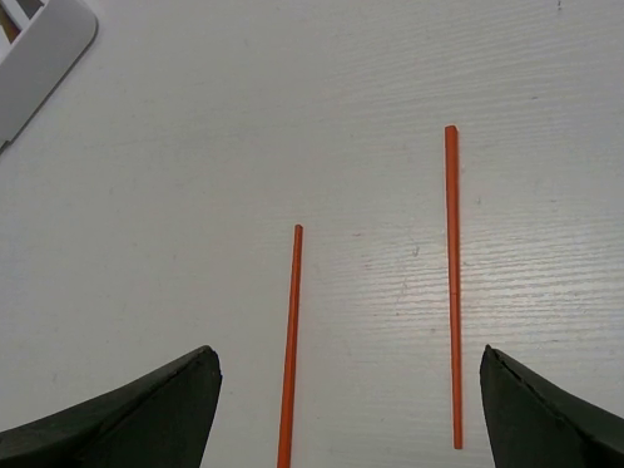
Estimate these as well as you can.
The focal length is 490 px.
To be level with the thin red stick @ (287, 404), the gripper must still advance 0.063m.
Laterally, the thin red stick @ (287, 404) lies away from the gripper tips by 0.045m to the left.
